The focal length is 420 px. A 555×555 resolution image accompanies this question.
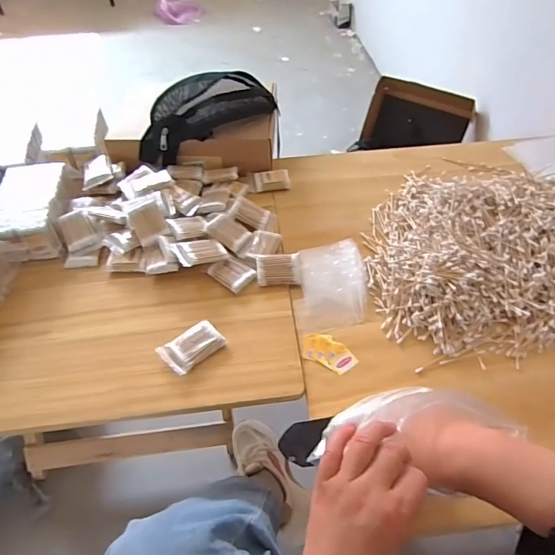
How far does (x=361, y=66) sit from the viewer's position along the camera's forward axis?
244.0 cm

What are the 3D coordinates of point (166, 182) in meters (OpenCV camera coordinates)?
(-0.219, -0.188, 0.827)

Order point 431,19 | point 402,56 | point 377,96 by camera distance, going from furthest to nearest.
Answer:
point 402,56 → point 431,19 → point 377,96

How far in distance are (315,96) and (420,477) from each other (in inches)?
88.01

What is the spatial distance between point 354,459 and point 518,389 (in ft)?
1.324

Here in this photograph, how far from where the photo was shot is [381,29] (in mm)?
2351

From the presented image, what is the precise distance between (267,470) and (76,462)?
518 mm

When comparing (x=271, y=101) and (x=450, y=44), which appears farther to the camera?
(x=450, y=44)

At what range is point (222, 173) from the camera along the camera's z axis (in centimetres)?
90.1

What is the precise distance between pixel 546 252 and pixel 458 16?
1.444 metres

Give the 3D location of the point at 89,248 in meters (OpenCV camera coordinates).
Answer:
(-0.356, -0.055, 0.795)

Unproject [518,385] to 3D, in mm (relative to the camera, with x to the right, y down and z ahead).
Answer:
(350, 156, 610)

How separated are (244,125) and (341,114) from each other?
136.4 centimetres

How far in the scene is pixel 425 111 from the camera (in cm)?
153.5

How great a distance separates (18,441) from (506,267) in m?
1.106

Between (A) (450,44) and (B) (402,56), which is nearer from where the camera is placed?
(A) (450,44)

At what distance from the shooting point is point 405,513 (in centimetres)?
29.8

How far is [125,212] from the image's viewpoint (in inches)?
30.23

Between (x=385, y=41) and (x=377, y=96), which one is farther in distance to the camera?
(x=385, y=41)

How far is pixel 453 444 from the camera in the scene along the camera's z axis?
368mm

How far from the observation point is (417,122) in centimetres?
155.6

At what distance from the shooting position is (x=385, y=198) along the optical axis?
2.867 ft

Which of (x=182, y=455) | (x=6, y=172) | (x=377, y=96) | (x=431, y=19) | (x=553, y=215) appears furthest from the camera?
(x=431, y=19)
